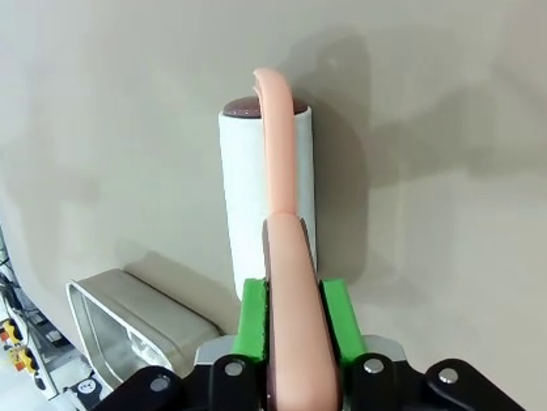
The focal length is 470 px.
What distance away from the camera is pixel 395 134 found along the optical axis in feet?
0.687

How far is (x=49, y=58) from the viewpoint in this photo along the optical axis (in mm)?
440

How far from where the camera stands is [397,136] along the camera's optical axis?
0.686 ft

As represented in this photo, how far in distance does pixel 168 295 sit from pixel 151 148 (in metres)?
0.133

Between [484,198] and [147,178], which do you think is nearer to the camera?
[484,198]

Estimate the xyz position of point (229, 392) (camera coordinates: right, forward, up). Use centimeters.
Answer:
(-1.0, 10.1, -4.2)

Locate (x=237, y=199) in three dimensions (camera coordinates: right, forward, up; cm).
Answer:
(-1.6, 21.1, 0.3)

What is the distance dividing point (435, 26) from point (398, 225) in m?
0.095

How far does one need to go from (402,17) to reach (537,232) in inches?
4.26

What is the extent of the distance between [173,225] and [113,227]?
4.31 inches

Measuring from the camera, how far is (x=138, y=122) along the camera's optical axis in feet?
1.154

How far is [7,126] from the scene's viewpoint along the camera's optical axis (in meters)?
0.611

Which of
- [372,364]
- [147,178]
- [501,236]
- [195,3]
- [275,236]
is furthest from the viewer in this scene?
[147,178]

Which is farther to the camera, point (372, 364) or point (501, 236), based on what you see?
point (501, 236)

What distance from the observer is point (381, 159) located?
0.219m

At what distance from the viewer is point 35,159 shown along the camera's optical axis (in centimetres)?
54.7

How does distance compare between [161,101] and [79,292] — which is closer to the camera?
[161,101]

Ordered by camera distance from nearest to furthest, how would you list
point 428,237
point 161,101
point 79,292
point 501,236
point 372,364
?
1. point 372,364
2. point 501,236
3. point 428,237
4. point 161,101
5. point 79,292

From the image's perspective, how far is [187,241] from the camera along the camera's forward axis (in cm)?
35.5

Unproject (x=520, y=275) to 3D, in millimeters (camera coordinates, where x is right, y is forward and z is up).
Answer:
(108, 188, -32)

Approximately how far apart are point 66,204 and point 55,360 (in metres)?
1.760

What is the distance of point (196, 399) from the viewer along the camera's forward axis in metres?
0.105
